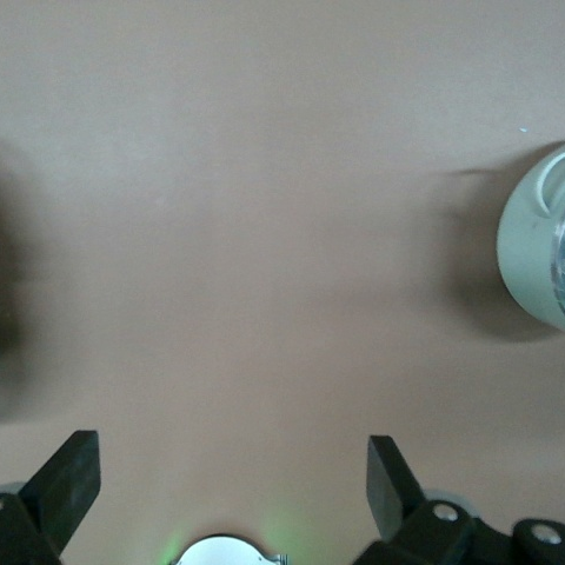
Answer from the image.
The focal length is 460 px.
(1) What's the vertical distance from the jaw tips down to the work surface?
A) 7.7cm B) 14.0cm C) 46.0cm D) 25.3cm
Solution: C
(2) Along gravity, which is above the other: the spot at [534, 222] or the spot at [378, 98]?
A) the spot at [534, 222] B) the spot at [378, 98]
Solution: A
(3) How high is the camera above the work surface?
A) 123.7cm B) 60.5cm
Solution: B
